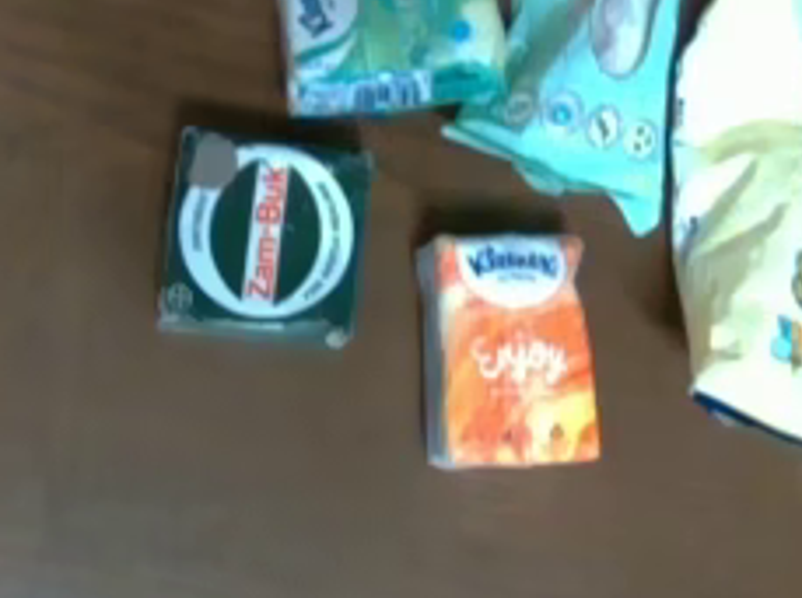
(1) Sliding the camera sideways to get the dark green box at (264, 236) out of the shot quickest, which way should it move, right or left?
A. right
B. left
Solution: A
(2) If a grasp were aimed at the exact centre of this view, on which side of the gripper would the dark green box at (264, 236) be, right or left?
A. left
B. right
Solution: A
